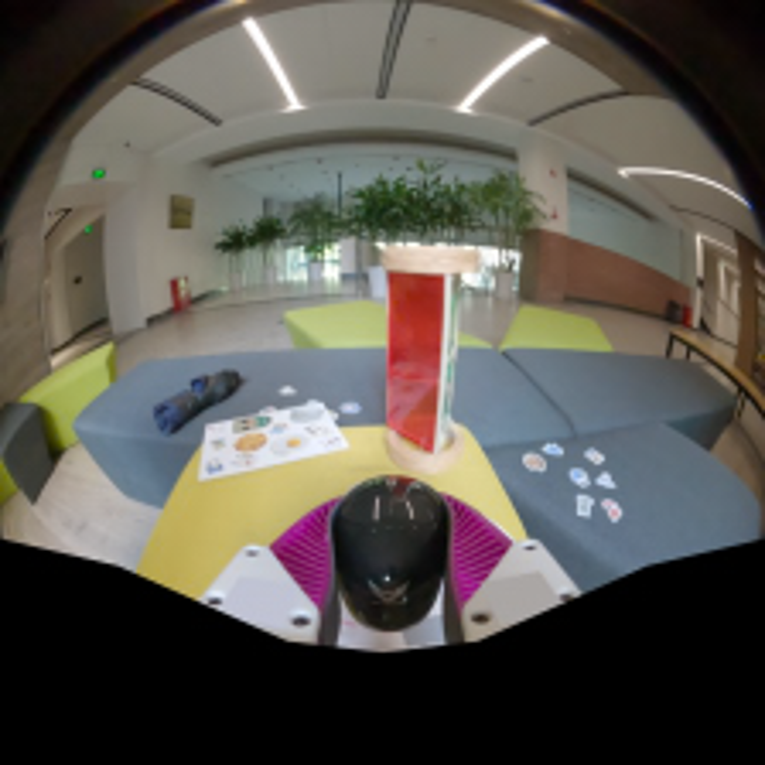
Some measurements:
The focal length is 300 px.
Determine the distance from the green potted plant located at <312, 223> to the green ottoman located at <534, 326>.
A string stretched from the green potted plant located at <312, 223> to the green ottoman located at <534, 326> would measure 555.4 cm.
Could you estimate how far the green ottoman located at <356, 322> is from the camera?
The green ottoman located at <356, 322> has a depth from the camera of 117.0 cm.
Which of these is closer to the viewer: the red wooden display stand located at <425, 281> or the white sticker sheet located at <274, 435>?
Comparing the red wooden display stand located at <425, 281> and the white sticker sheet located at <274, 435>, the smaller distance from the camera belongs to the red wooden display stand.
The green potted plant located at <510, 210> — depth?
The range from the camera to the green potted plant located at <510, 210> is 349.8 cm.
